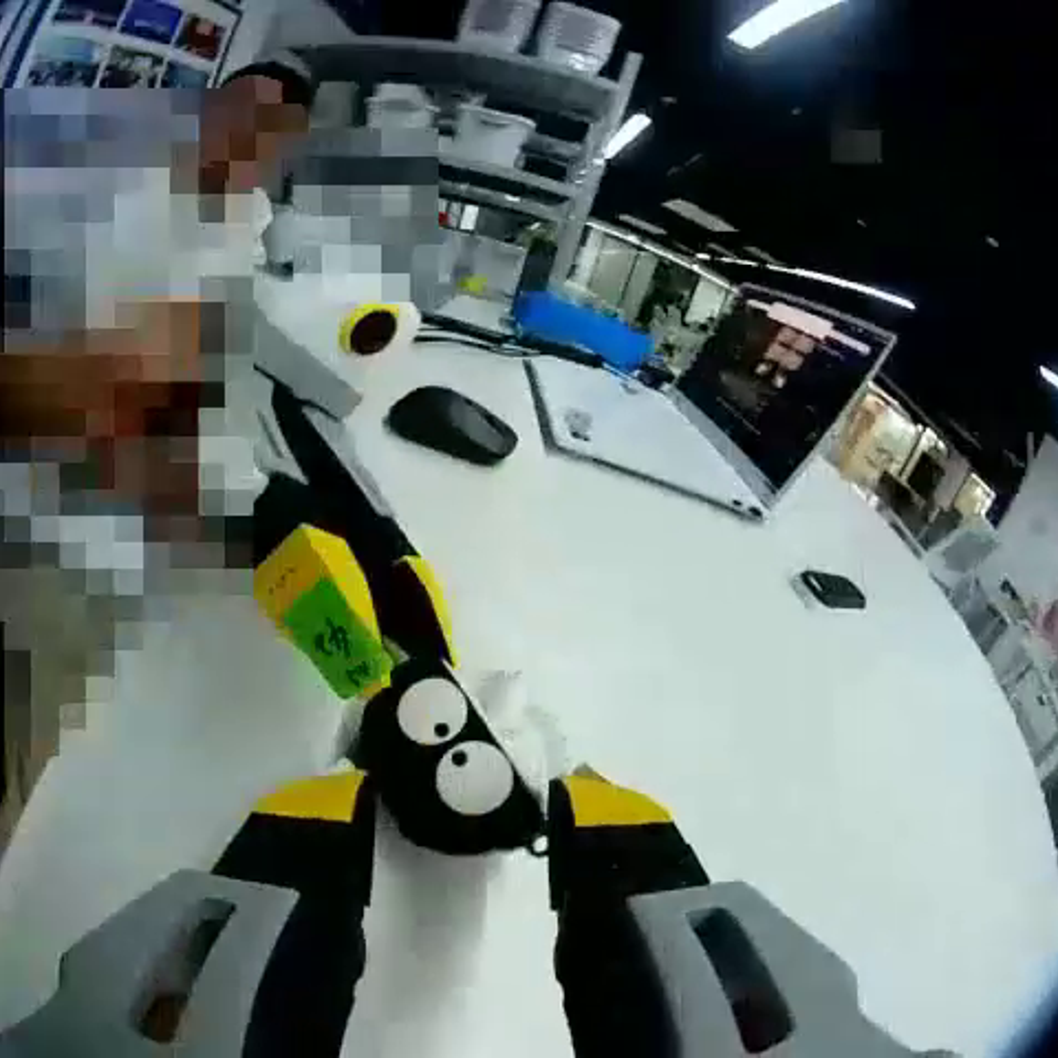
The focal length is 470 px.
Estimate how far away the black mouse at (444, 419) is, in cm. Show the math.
True size ≈ 9.3 cm
Endpoints: (398, 403), (514, 445)
Size in the image = √((514 - 398)² + (445 - 403)²) = 123 px
Depth = focal length · true size / size in the image = 470 · 9.3 / 123 = 35.5 cm
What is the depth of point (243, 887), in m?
0.052
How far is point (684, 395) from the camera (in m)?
0.622
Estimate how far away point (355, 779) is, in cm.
9.4
